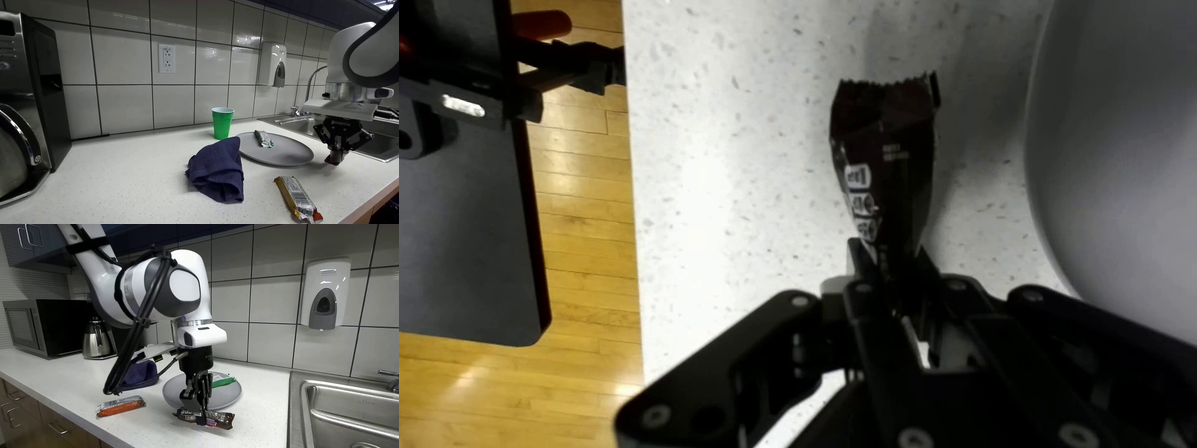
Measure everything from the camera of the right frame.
Measured in 3D, the distance from the counter at x=723, y=293 to the brown bar at x=887, y=146 is 11 cm.
The distance from the spot at pixel x=872, y=20 to the spot at pixel x=795, y=181 is 7 cm.
The z-distance from the camera to the counter at x=723, y=293 is 21 cm.
The brown bar at x=887, y=146 has a depth from the camera of 13 cm.
